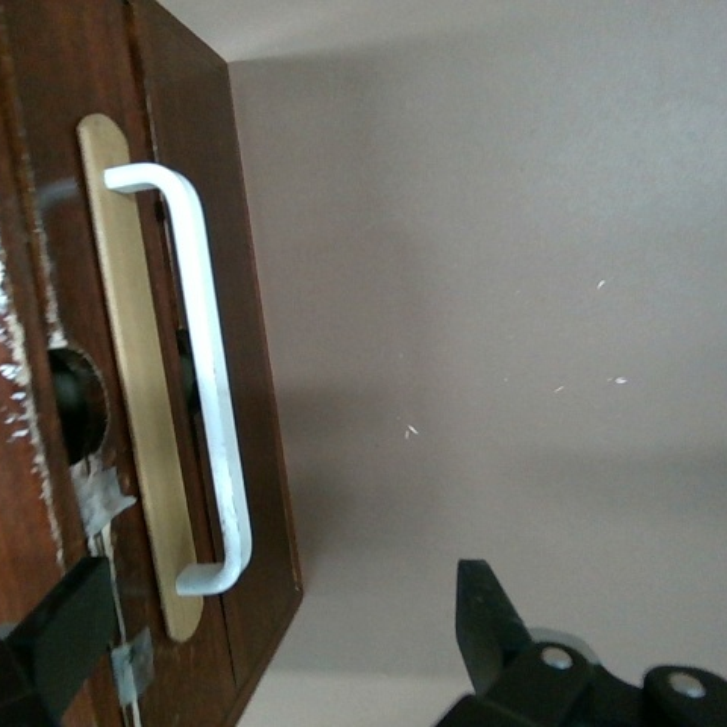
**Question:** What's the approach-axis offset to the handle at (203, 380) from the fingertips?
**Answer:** approximately 6.6 cm

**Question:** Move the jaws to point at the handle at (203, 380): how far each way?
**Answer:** 3.5 cm to the left / 5.2 cm up

